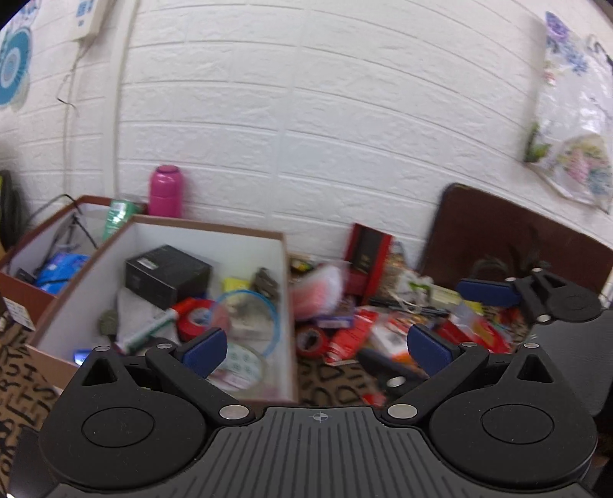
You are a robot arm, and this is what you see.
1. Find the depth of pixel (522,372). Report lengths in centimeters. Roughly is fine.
It's roughly 7 centimeters from the lens.
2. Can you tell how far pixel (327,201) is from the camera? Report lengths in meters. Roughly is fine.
Approximately 0.52 meters.
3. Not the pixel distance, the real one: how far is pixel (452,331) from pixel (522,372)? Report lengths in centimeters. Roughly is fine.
My estimate is 38 centimeters.
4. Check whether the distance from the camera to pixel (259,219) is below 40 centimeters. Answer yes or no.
no
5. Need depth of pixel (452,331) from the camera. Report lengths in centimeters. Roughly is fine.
I'd estimate 41 centimeters.
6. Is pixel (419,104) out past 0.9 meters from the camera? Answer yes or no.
no
